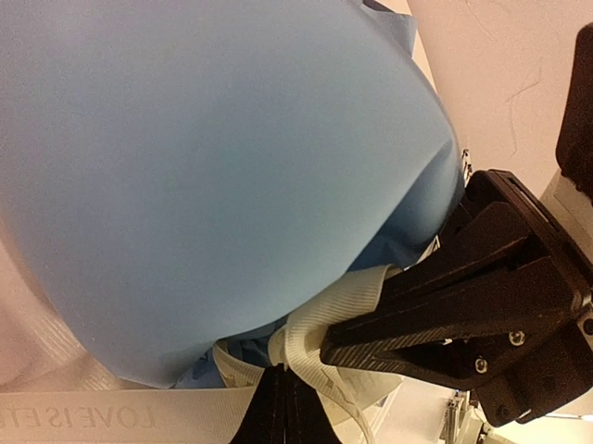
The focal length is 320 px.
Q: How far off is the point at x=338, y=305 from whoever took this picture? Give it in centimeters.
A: Approximately 9.0 cm.
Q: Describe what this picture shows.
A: A robotic gripper is close to a pale ribbed strip of material, next to a large smooth sheet-like item and a pale band with raised letters.
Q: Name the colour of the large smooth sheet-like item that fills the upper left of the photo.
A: Blue
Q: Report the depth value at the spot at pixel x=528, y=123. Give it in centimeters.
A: Approximately 49.0 cm.
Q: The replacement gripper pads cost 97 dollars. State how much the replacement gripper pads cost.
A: The replacement gripper pads cost 97 dollars.
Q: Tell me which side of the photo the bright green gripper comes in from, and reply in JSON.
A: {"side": "right", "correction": "the gripper is black, not bright green"}
